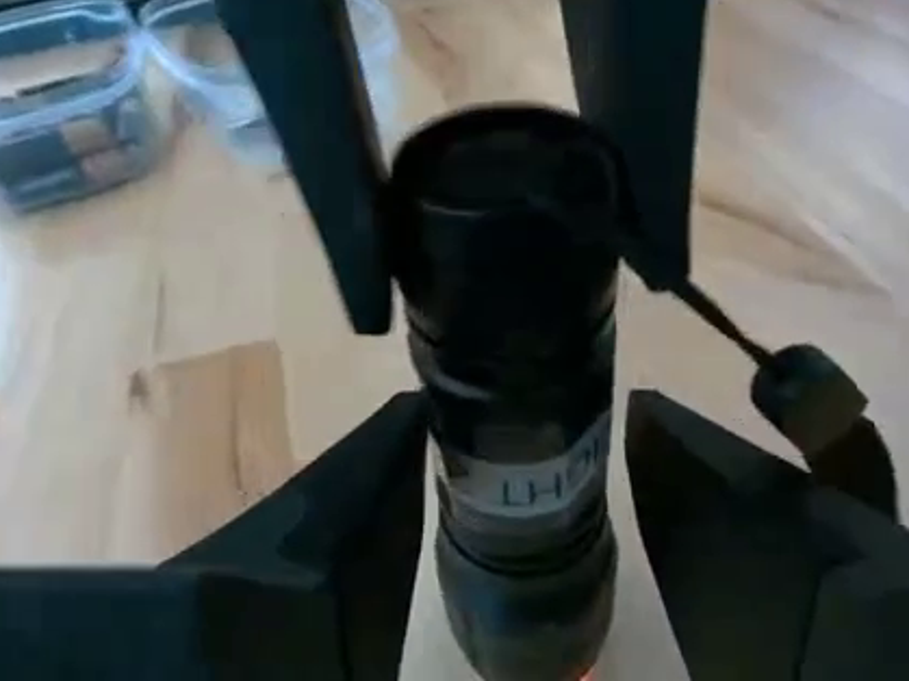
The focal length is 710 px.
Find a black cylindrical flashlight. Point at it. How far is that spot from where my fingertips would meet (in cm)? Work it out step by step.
Where the fingertips would meet: pixel (528, 419), depth ≈ 11.0 cm
Black cylindrical flashlight: pixel (504, 183), depth ≈ 8.0 cm
Forward = object depth − fingertip depth = 8.0 − 11.0 = -3.0 cm
Right of the fingertips ≈ -0.5 cm
Down from the fingertips ≈ -3.2 cm
Total distance = √(forward² + right² + down²) = √((-3.0)² + (-0.5)² + (-3.2)²) = 4.4 cm
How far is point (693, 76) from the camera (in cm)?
8.2
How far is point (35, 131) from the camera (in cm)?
28.9
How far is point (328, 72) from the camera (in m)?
0.076
